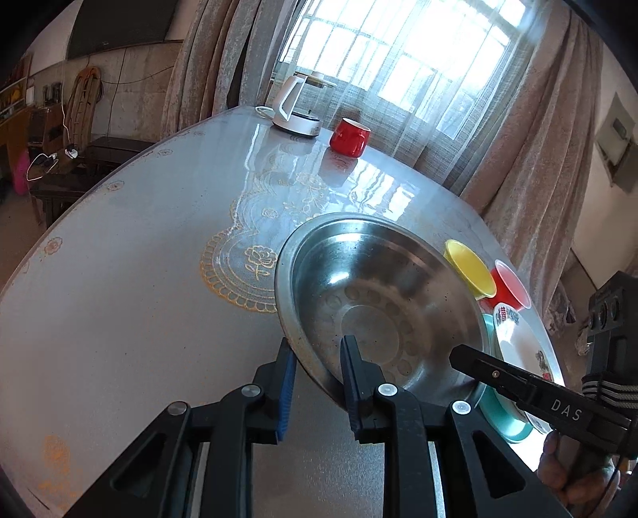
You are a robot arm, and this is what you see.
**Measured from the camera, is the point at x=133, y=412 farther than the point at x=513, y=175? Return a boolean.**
False

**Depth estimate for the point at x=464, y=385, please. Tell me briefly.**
The point at x=464, y=385 is at a depth of 0.143m.

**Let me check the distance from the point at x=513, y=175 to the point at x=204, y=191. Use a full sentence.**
Taking depth into account, the point at x=513, y=175 and the point at x=204, y=191 are 1.184m apart.

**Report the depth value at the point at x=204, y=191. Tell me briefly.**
The depth of the point at x=204, y=191 is 0.270m.

